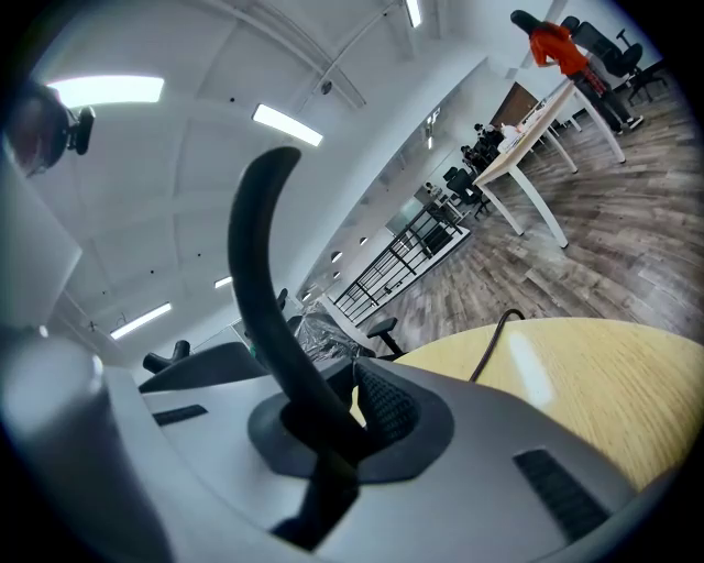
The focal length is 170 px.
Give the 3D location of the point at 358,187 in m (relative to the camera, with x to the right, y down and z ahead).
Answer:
(0.131, -1.943, 3.294)

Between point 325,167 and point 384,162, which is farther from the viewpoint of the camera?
point 325,167

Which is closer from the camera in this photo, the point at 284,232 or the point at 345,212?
the point at 345,212

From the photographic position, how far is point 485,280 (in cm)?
139.2

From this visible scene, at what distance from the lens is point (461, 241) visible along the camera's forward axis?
2898 mm

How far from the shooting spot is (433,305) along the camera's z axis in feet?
6.52

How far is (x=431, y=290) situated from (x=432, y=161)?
178.04 inches

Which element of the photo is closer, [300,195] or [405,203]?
[300,195]

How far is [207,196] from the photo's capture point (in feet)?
7.17

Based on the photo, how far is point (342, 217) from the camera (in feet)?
12.14

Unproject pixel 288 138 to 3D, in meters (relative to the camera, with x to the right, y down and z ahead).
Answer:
(-1.178, -2.613, 2.433)

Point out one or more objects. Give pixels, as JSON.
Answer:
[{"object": "black cord", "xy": [495, 337]}]

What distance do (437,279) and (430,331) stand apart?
1.26 meters

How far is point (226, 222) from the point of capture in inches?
115.52

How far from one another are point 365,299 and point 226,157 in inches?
175.83

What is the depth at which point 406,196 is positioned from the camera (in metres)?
4.51

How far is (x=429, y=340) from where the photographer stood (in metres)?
1.47

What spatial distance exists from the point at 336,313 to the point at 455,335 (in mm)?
875
